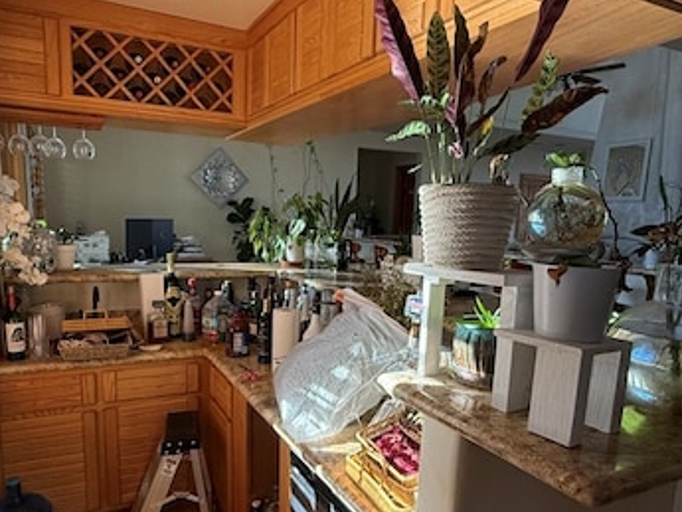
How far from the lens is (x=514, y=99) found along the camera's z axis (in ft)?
19.0

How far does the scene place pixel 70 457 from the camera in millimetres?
2159

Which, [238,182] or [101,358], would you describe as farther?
[238,182]

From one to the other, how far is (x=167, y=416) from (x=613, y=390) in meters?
2.06

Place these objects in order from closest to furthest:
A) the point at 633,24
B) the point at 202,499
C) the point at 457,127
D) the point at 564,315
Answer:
the point at 564,315 < the point at 457,127 < the point at 633,24 < the point at 202,499

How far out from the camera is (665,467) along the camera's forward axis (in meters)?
0.70

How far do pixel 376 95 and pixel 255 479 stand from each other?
1.55 metres

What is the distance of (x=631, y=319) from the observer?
95 cm

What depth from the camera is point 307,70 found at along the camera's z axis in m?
1.99

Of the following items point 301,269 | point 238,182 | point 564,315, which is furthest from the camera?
point 238,182

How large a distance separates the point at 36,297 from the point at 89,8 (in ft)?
4.39

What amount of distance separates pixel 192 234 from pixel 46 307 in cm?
478

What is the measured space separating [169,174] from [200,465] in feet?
18.1

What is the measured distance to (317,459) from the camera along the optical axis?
136cm

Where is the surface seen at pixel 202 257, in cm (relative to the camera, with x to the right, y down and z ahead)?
(-186, 6, 674)

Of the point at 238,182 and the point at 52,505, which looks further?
the point at 238,182

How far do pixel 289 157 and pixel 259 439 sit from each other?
6.50 meters

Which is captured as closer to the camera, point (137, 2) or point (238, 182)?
point (137, 2)

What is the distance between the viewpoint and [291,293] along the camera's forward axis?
223 cm

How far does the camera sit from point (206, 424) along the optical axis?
7.89 feet

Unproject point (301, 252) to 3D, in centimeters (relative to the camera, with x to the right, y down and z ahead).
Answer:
(-20, -1, 251)

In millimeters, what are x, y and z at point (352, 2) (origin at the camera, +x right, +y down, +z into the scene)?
(30, -792, 1719)

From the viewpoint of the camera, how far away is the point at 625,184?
5332mm
